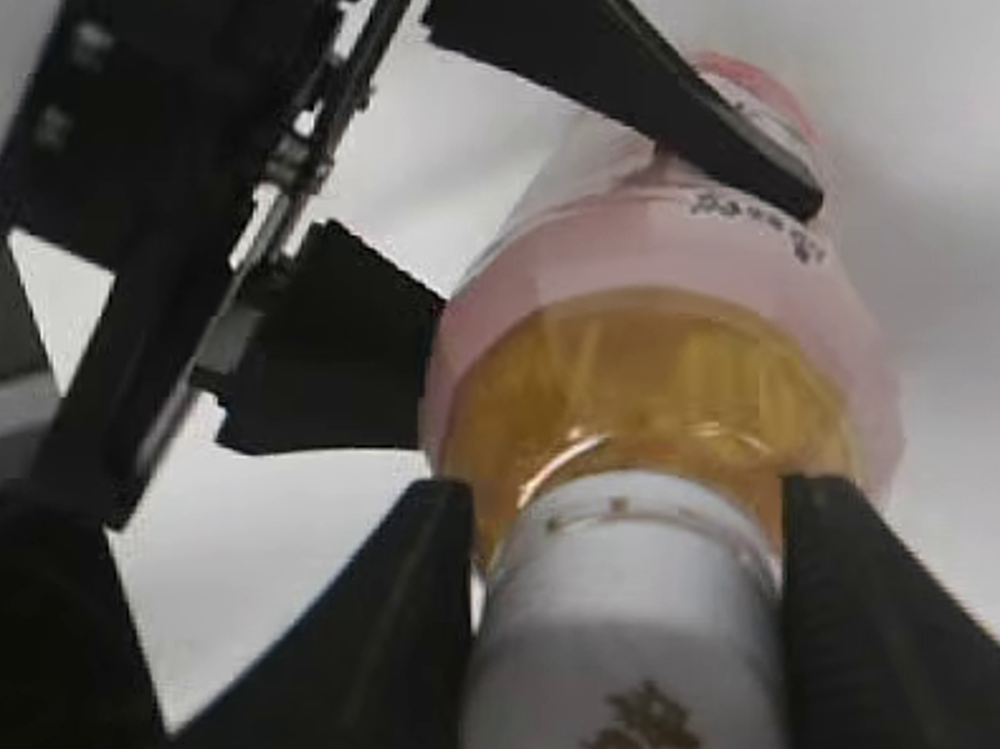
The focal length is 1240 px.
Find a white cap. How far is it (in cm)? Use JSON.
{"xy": [624, 704], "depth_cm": 10.3}
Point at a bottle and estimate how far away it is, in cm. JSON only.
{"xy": [656, 350], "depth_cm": 13.6}
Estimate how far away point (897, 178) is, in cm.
32.7
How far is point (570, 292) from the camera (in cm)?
14.4
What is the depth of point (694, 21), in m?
0.348
